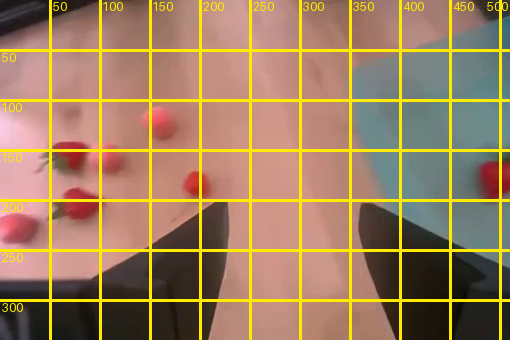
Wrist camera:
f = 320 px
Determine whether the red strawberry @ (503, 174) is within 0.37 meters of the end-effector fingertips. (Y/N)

Y

